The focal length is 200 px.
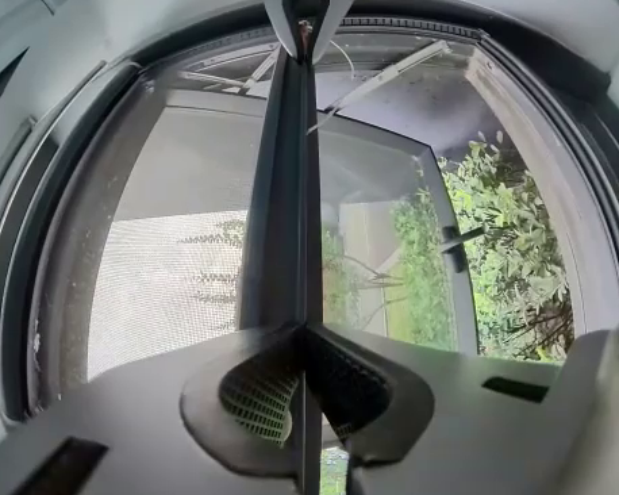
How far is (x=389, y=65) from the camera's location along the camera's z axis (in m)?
0.329

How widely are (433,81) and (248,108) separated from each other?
50.4 centimetres

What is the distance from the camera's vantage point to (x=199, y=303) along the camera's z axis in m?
0.290

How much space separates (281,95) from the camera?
147mm

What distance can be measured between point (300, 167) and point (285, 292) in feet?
0.267

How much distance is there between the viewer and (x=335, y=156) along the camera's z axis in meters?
0.455

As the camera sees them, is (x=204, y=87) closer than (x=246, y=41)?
No

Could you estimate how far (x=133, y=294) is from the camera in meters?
0.259

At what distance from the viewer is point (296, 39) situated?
0.153 m

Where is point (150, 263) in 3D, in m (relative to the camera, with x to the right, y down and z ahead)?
(-0.251, 0.031, 0.280)

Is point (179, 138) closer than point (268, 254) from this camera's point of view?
No

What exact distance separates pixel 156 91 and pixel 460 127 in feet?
2.942

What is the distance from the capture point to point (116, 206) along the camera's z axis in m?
0.279

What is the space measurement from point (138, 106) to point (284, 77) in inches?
14.94

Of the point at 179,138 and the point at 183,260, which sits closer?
the point at 183,260

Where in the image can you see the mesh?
[168, 280]

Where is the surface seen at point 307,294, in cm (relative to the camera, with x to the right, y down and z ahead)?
(-0.1, 2.7, 11.8)

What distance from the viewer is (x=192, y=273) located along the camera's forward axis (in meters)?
0.298
